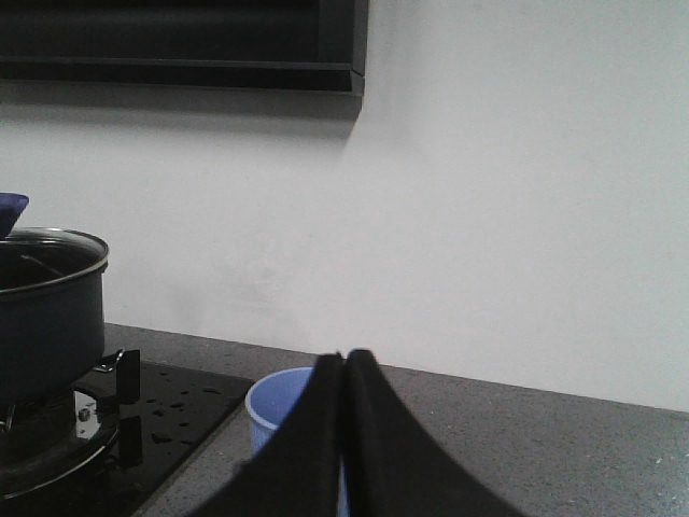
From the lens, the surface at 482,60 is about 54.7 cm away.
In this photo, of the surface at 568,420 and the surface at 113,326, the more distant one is the surface at 113,326.
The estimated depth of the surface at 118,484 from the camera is 38.3 cm.
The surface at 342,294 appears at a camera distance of 61.9 cm.
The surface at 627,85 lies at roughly 52.1 cm from the camera.
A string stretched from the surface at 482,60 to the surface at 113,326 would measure 54.5 cm.
